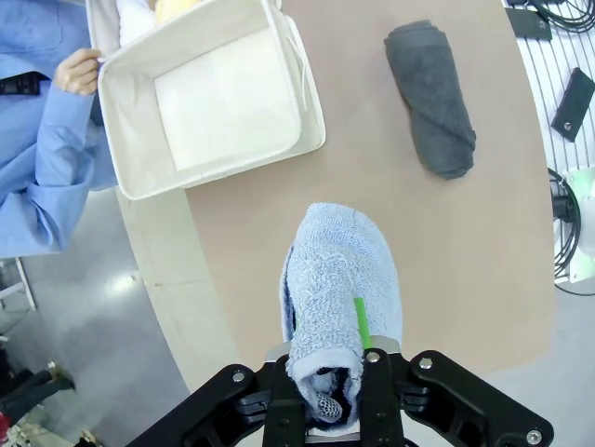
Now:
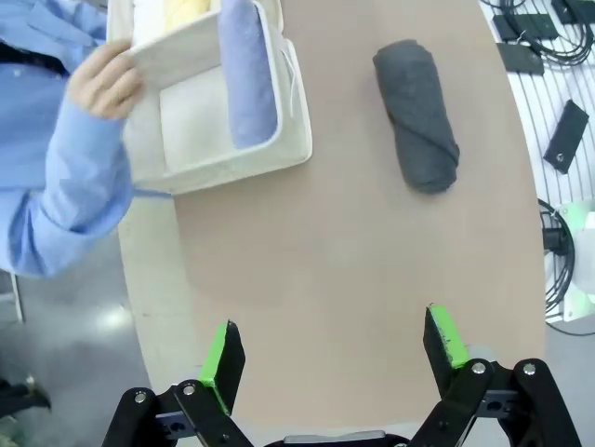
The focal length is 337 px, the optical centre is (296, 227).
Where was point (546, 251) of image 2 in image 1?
[554, 219]
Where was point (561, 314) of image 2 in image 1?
[568, 275]
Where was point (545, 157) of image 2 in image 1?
[552, 126]
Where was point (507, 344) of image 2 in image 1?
[518, 312]
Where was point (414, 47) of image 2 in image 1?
[428, 30]
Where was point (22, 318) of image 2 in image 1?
[35, 305]
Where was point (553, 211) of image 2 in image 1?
[561, 180]
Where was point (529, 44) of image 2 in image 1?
[536, 9]
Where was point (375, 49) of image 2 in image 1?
[385, 29]
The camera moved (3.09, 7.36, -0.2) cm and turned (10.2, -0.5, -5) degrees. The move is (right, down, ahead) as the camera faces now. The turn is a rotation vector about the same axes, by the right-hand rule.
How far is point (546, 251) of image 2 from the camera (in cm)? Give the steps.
Match in image 1: (554, 219)
Lens distortion: too large to triangulate
Depth by eye ≈ 50.8 cm
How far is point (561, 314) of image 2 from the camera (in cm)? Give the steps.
Match in image 1: (568, 275)
Lens distortion: too large to triangulate
Depth by eye ≈ 50.5 cm
